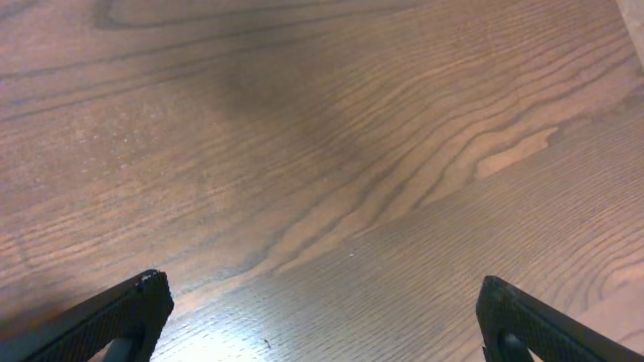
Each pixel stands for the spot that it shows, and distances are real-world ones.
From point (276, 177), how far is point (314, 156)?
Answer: 4.1cm.
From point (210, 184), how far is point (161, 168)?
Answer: 4.2cm.
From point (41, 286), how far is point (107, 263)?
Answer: 4.7cm.
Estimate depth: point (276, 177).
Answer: 29.4cm.
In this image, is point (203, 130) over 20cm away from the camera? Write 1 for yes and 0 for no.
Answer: 1
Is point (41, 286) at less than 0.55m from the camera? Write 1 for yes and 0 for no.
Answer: 1
